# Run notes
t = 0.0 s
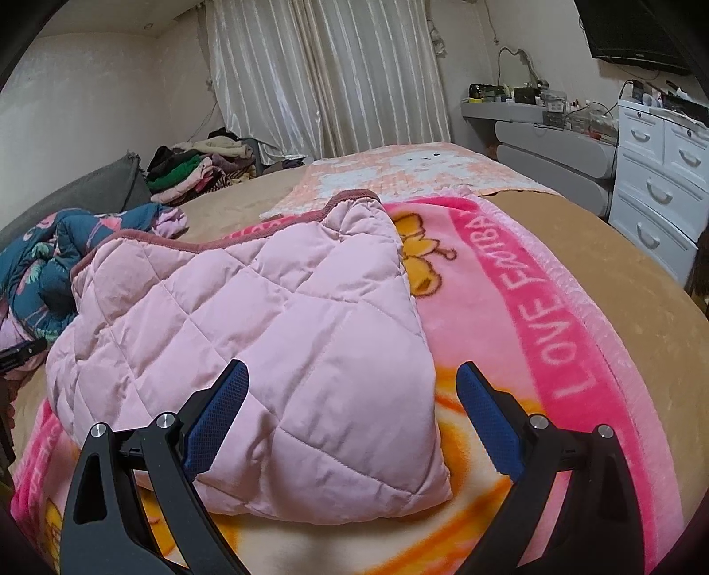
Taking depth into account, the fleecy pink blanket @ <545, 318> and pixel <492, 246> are 15.3 cm apart.
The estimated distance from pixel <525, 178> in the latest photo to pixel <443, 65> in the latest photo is 221.3 cm.
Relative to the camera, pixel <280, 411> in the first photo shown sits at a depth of 12.9 cm.
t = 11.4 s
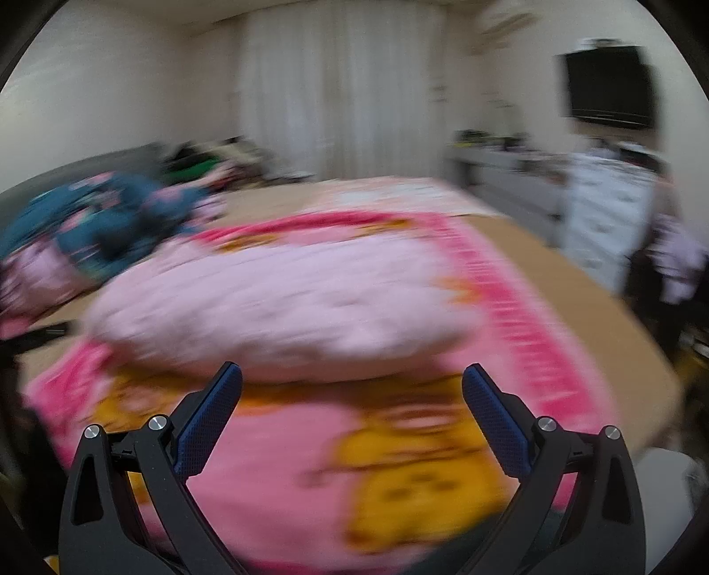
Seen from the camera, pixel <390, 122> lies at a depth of 249.2 cm.
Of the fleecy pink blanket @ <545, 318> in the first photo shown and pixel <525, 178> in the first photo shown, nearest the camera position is the fleecy pink blanket @ <545, 318> in the first photo shown.
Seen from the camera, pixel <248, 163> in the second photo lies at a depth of 224.3 cm.
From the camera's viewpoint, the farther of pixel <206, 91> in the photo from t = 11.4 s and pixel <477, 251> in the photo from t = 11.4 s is pixel <206, 91> in the photo from t = 11.4 s.
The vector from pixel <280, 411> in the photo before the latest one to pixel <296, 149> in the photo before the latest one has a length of 269.2 cm.
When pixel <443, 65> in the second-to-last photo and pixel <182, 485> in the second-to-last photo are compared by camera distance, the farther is pixel <443, 65> in the second-to-last photo.
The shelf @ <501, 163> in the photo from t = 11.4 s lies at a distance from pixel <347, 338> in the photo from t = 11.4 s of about 232.1 cm.
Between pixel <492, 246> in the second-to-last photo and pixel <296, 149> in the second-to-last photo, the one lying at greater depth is pixel <296, 149> in the second-to-last photo.
